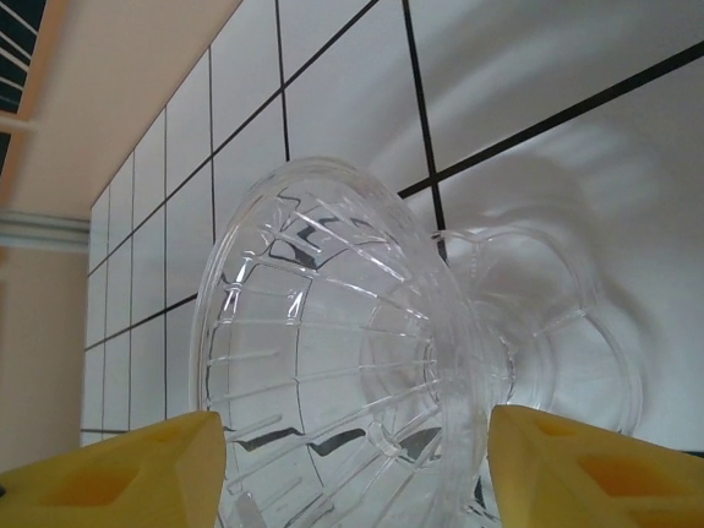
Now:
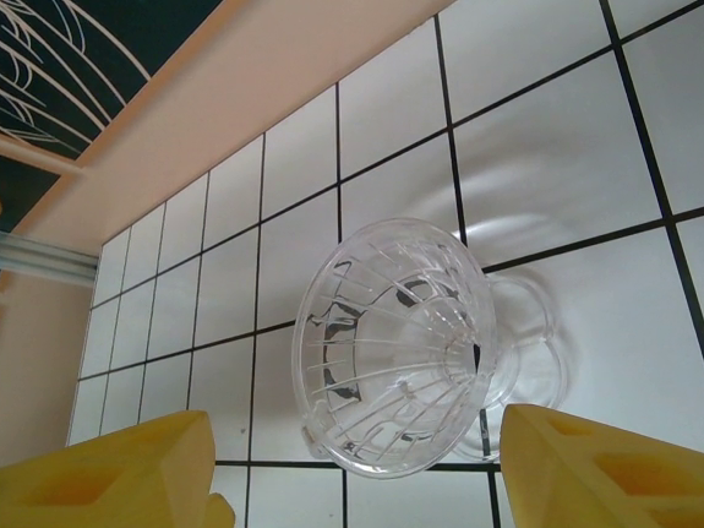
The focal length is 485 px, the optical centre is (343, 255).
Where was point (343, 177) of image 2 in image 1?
[286, 79]
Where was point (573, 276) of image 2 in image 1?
[579, 157]
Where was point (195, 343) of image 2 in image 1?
[167, 303]
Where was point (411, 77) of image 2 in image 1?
out of view
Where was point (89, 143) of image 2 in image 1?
[22, 90]
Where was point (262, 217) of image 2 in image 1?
[214, 148]
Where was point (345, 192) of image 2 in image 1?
[291, 98]
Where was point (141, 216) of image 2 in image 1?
[116, 170]
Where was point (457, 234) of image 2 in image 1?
[418, 125]
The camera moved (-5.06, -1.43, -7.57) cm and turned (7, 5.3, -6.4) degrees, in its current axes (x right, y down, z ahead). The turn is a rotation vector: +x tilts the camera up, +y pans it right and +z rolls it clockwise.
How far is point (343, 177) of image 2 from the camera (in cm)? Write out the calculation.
Match in image 1: (286, 79)
Lens distortion: small
Corrected for the turn = (286, 79) rotated by (-7, -5.3, 6.4) degrees = (259, 134)
Shift in x = 259 - 343 = -84 px
Pixels from centre = 259 - 343 = -84 px
Depth = (focal length · move right - pixels from centre · move ahead) / shift = (485 · (-5.06) - (-84) · (-7.57)) / (-84) = (-2454.1 - 635.88) / (-84) = -3089.98 / (-84) = 36.8 cm
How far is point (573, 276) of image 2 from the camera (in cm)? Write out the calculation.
Match in image 1: (579, 157)
Lens distortion: small
Corrected for the turn = (579, 157) rotated by (-7, -5.3, 6.4) degrees = (529, 243)
Shift in x = 529 - 573 = -44 px
Pixels from centre = 529 - 343 = 186 px
Depth = (focal length · move right - pixels from centre · move ahead) / shift = (485 · (-5.06) - 186 · (-7.57)) / (-44) = (-2454.1 - (-1408.02)) / (-44) = -1046.08 / (-44) = 23.8 cm
